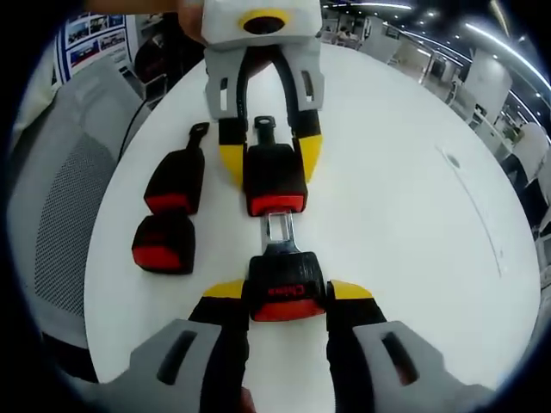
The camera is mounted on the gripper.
[request] Estimate the camera's range to the point at x=374, y=335. Give it in m.
[reply] In this image, the depth of the point at x=374, y=335 is roughly 0.050m.
[request] Estimate the camera's range to the point at x=294, y=296. Give it in m.
[reply] In this image, the depth of the point at x=294, y=296 is roughly 0.102m.
[request] Estimate the camera's range to the point at x=203, y=222. Give it in m.
[reply] In this image, the depth of the point at x=203, y=222 is roughly 0.160m.
[request] Estimate the camera's range to the point at x=147, y=177. Give it in m.
[reply] In this image, the depth of the point at x=147, y=177 is roughly 0.186m.
[request] Estimate the camera's range to the point at x=270, y=336. Give it in m.
[reply] In this image, the depth of the point at x=270, y=336 is roughly 0.109m.
[request] Estimate the camera's range to the point at x=302, y=292. Give it in m.
[reply] In this image, the depth of the point at x=302, y=292 is roughly 0.103m.
[request] Using depth, how far is the point at x=201, y=132 from the point at x=270, y=336 in m?
[reply] The direct distance between the point at x=201, y=132 and the point at x=270, y=336 works out to 0.250m.
[request] In this photo, does the point at x=201, y=132 lie less than 0.1m from the point the shot was taken from? Yes or no?
[reply] no
